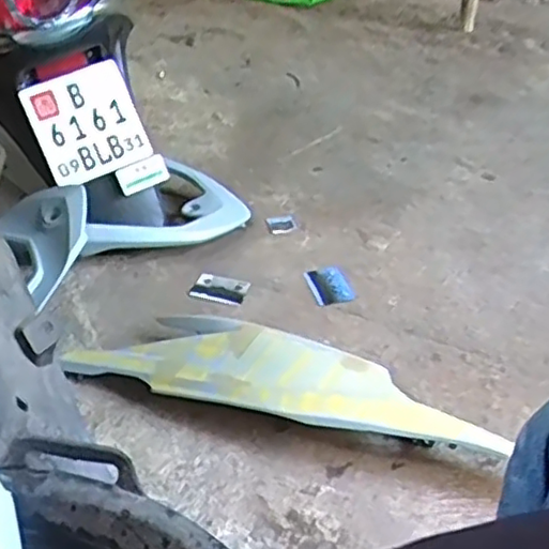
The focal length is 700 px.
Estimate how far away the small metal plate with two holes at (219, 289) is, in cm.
115.0
